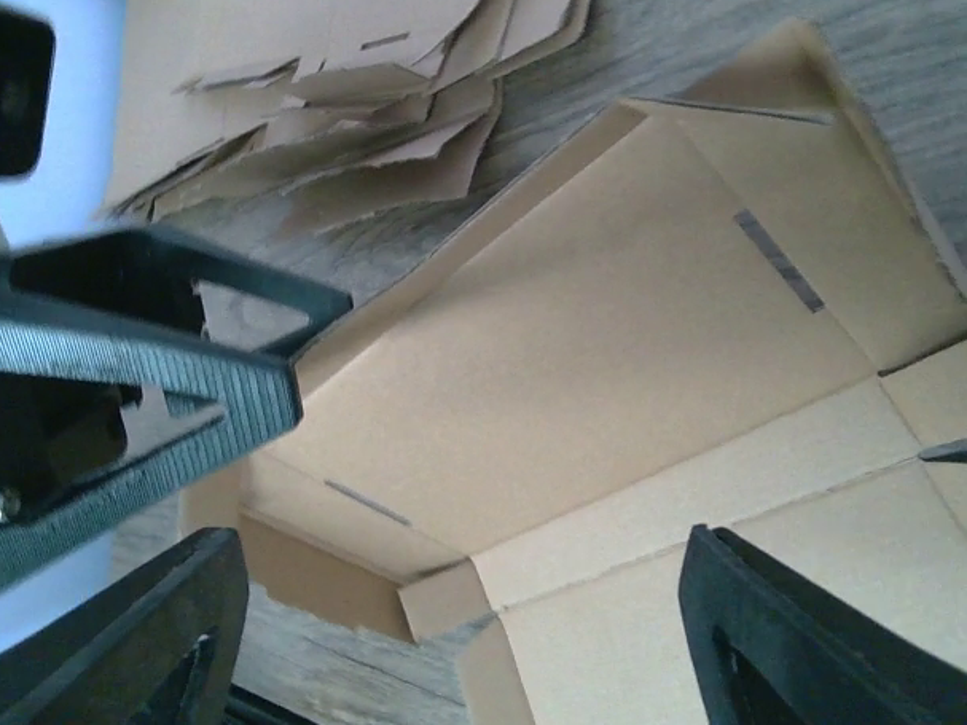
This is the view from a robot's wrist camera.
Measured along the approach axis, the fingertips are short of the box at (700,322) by 0.099 m.
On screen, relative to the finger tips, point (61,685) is lower.
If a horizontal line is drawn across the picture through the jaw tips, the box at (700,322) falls above it.
